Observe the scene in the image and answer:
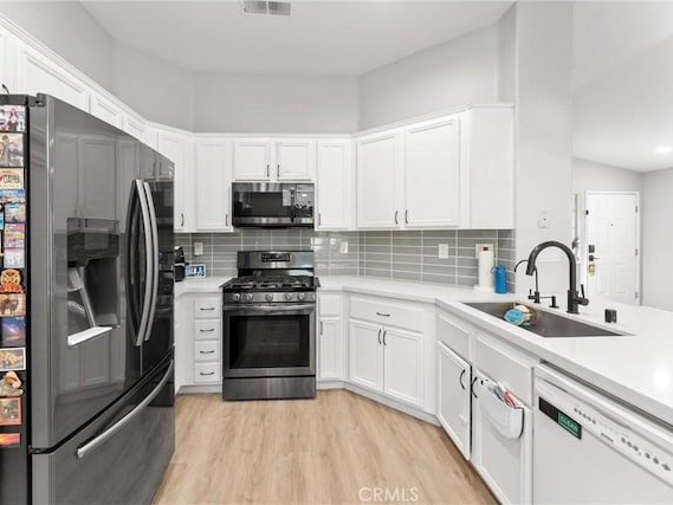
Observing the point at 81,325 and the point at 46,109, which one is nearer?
the point at 46,109

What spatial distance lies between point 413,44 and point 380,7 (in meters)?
0.60

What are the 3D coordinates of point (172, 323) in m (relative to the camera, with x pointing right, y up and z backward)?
(-0.91, -0.39, -1.91)

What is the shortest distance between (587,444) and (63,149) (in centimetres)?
188

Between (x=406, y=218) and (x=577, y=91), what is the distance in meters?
2.71

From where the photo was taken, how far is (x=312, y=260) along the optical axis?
350 cm

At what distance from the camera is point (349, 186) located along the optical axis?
3.26 metres

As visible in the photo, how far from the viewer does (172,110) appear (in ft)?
10.7

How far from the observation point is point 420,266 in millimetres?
3211

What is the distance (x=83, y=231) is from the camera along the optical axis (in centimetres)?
114

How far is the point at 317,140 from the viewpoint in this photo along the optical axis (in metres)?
3.22

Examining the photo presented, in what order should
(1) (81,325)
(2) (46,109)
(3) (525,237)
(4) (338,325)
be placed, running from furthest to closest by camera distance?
(4) (338,325) → (3) (525,237) → (1) (81,325) → (2) (46,109)

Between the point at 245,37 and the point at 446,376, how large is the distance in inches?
117

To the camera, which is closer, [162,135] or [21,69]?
[21,69]

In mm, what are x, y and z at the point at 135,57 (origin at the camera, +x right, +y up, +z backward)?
(-1746, 1691, -2968)

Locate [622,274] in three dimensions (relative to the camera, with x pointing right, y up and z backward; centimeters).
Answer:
(518, -41, -664)

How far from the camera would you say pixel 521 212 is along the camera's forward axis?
2.52m

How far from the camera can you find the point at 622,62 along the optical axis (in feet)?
10.7

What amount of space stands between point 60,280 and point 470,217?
2.41 metres

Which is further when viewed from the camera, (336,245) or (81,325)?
(336,245)

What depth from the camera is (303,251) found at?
11.5ft

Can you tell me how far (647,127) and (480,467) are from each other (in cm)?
522

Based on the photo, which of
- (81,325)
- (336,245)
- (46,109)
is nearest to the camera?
(46,109)
